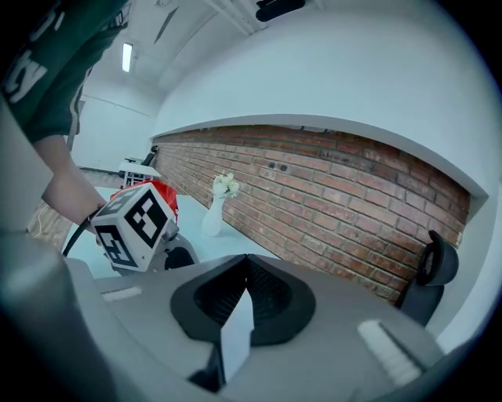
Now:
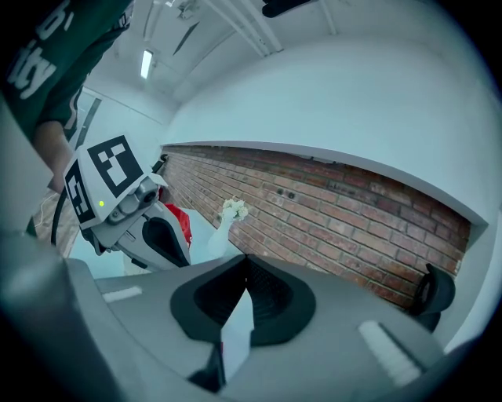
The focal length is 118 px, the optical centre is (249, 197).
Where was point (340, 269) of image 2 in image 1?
[338, 240]
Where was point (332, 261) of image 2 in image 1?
[329, 231]
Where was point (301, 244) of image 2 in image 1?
[297, 217]
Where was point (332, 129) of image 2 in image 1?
[321, 95]
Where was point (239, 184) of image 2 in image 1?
[231, 163]
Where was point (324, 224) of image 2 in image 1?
[319, 194]
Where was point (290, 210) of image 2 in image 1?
[283, 182]
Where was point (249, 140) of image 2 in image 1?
[236, 116]
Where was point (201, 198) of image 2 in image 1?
[195, 182]
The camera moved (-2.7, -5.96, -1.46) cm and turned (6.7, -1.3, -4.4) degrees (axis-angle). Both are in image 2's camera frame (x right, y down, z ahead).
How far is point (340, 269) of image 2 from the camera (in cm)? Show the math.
Same point in image 1: (338, 240)
Lens distortion: too large to triangulate
Estimated depth ~ 41.2 cm
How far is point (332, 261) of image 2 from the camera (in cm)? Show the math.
Same point in image 1: (329, 231)
Lens distortion: too large to triangulate
Estimated depth ~ 44.3 cm
